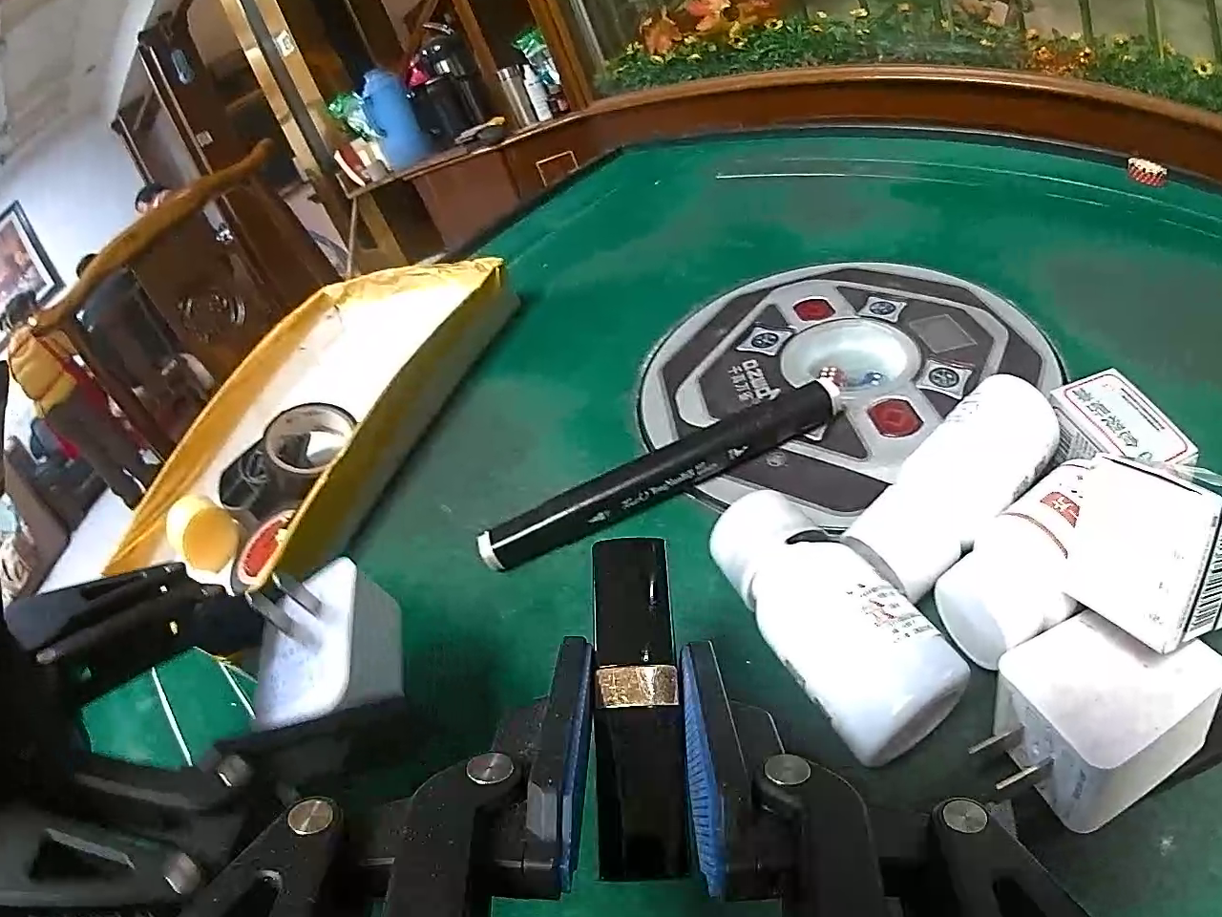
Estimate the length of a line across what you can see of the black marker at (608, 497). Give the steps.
Actual span ≈ 15.1 cm
Endpoints: (480, 556), (839, 392)
Apparent span = sqrt((839 - 480)^2 + (556 - 392)^2) = 395 px
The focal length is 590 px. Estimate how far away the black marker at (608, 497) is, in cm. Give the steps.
Depth = focal length * actual span / apparent span = 590 * 15.1 / 395 = 22.6 cm
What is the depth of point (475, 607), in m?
0.212
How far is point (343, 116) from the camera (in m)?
1.643
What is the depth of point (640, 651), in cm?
11.3
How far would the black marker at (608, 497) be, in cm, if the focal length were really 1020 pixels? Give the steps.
Depth = focal length * actual span / apparent span = 1020 * 15.1 / 395 = 39.0 cm
